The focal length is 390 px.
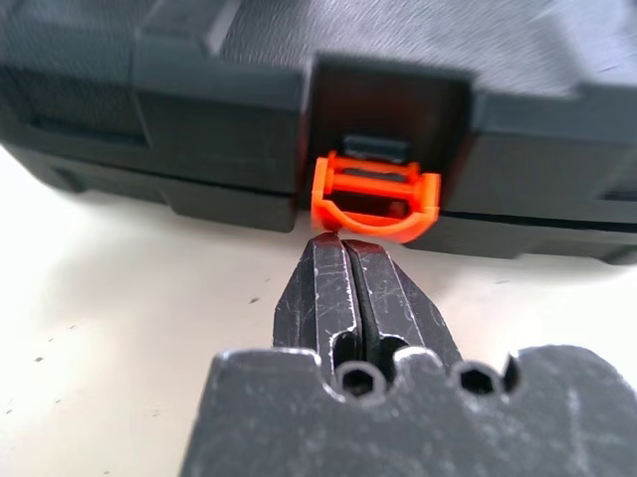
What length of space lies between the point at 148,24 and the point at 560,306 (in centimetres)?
13.5

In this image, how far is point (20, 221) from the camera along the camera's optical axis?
12.7 cm

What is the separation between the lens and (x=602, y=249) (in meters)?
0.12

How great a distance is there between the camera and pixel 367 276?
74 mm

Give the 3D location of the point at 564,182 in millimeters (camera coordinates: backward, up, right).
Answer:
(-88, 12, 56)

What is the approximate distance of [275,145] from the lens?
0.289ft

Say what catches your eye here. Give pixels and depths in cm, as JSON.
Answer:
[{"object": "orange latch", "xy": [377, 194], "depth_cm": 9.0}]

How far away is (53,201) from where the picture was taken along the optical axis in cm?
13.2

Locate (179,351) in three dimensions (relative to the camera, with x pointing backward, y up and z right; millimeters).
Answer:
(-110, -32, -38)

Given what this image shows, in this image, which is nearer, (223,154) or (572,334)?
(223,154)

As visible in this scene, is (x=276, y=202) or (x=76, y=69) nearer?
(x=76, y=69)

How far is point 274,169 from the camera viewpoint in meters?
0.10

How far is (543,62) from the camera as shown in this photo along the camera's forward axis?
8.2 centimetres

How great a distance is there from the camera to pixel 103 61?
0.08m

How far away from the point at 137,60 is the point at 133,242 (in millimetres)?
62

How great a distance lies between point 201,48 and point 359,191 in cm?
4.4

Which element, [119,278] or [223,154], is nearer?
[223,154]

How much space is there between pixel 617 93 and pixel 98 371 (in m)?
0.14
